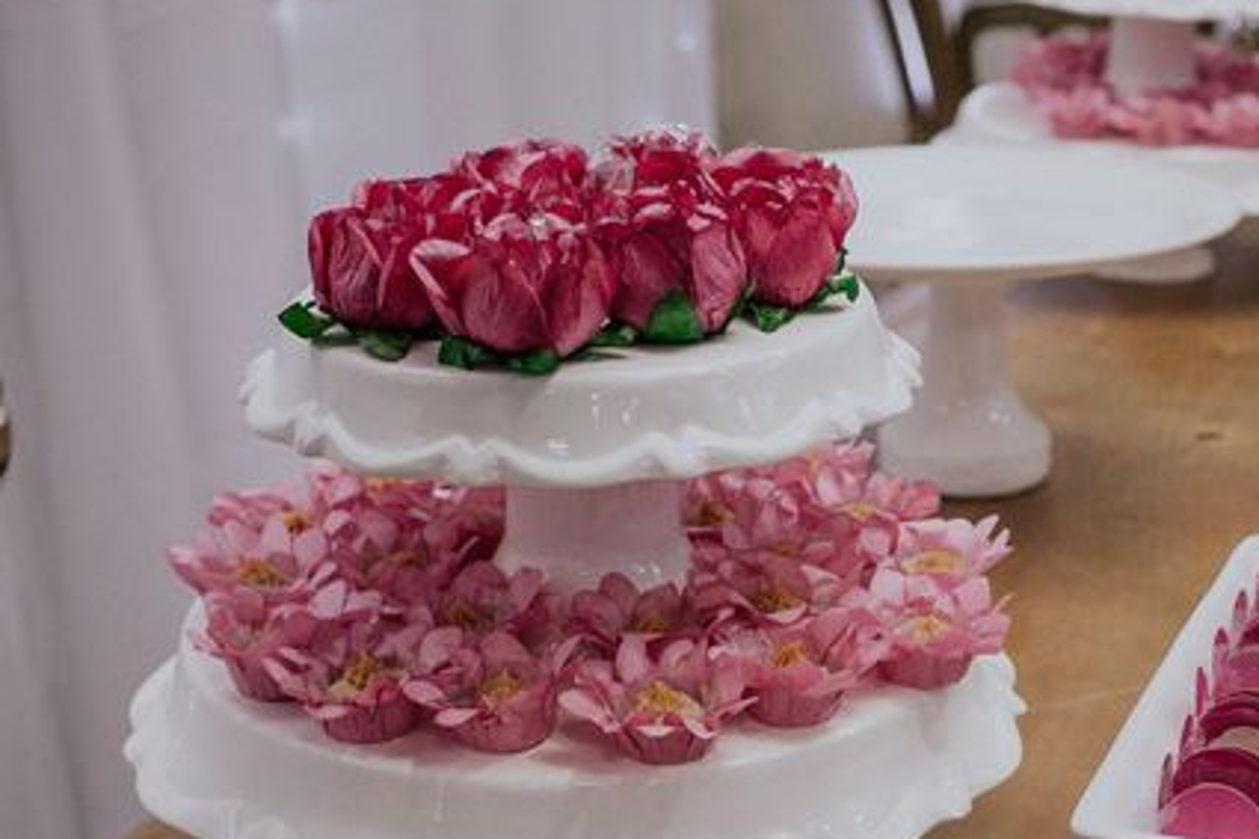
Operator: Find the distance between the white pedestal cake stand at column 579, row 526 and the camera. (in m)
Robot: The depth is 1.21 meters.
